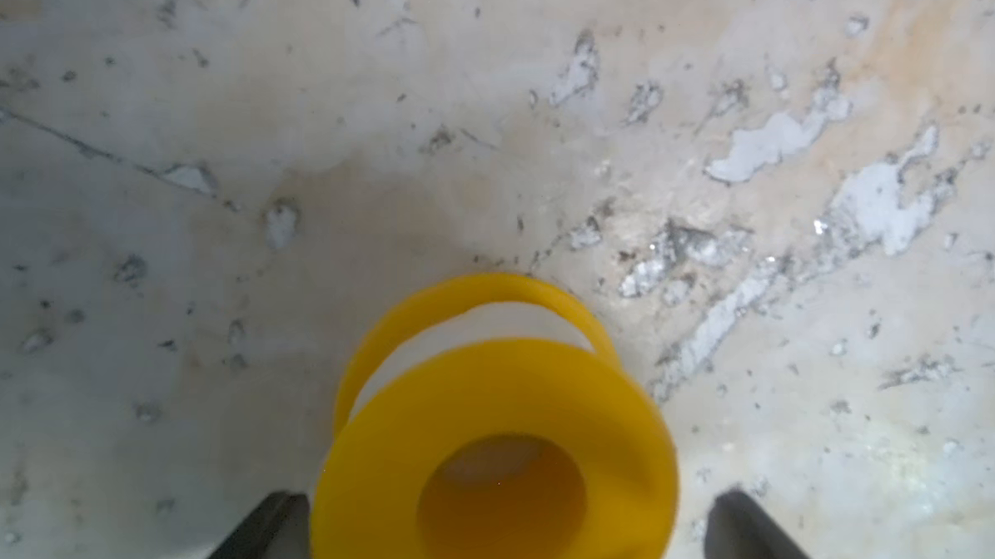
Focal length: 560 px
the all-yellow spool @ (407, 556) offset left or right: Left: 17 mm
